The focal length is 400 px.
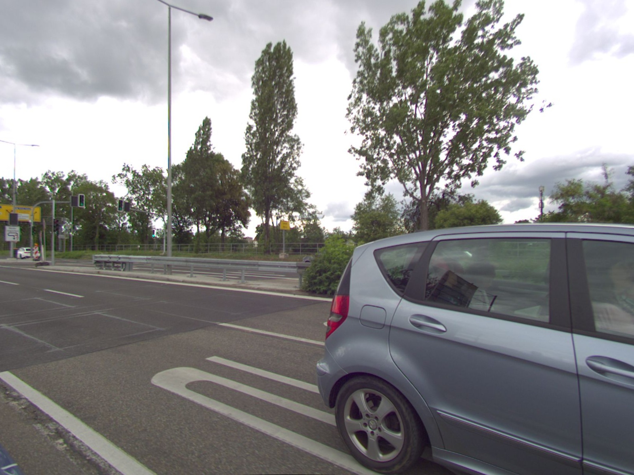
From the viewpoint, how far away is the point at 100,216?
3000 inches

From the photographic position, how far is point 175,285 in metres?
13.7

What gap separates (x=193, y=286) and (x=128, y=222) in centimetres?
6570

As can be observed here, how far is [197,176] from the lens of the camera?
4384 centimetres

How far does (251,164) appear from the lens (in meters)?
36.7

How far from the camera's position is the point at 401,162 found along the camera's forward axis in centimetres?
3454

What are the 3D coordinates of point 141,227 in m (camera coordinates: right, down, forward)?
(-28.85, -1.61, 63.07)

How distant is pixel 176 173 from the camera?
51.0 metres

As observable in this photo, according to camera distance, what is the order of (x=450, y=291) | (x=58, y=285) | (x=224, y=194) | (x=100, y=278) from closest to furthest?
1. (x=450, y=291)
2. (x=58, y=285)
3. (x=100, y=278)
4. (x=224, y=194)

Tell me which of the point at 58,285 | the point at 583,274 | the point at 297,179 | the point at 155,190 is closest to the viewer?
the point at 583,274

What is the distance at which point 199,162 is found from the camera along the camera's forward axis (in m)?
44.4

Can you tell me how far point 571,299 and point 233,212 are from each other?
190 ft

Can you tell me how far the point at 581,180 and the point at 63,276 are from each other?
32766mm

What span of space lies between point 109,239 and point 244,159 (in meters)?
51.9

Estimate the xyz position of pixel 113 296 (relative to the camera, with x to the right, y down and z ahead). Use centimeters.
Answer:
(-584, 165, 1099)

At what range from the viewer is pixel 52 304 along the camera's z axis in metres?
9.57

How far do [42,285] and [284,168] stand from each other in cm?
2474

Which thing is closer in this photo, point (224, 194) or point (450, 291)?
point (450, 291)

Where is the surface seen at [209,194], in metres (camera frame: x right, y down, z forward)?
(-11.98, -4.57, 43.02)

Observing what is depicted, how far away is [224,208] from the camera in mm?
48878

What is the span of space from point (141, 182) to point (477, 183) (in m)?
52.2

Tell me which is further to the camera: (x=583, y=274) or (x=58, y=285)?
(x=58, y=285)

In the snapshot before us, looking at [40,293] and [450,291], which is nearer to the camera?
[450,291]
